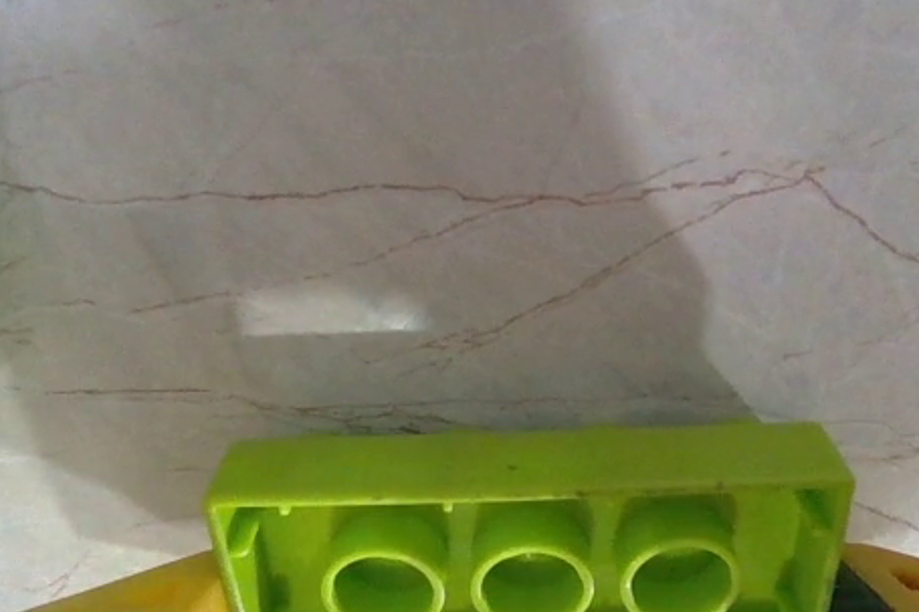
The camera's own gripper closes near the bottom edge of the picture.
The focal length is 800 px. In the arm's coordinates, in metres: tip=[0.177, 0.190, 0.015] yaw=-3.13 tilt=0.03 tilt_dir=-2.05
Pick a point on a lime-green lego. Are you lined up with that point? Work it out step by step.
Lime-green lego: pixel (467, 566)
Going straight down, the gripper lands at: (536, 590)
Error right in the picture ≈ -0.008 m
Error up in the picture ≈ 0.004 m
Picture right, in the arm's axes = (cos(yaw), sin(yaw)) = (cos(-3.13), sin(-3.13)) = (-1.000, -0.012)
Picture up, in the arm's axes = (-sin(yaw), cos(yaw)) = (0.012, -1.000)
Move = error right × picture right + error up × picture up = -0.008 × (-1.000, -0.012) + 0.004 × (0.012, -1.000) = (0.008, -0.004) m
Target = tip + move = (0.177, 0.190) + (0.008, -0.004) = (0.185, 0.186) m
Distance to move = √(0.008² + (-0.004)²) = 0.009 m
Lined up (within 0.02 m)? 0.009 < 0.02, so yes
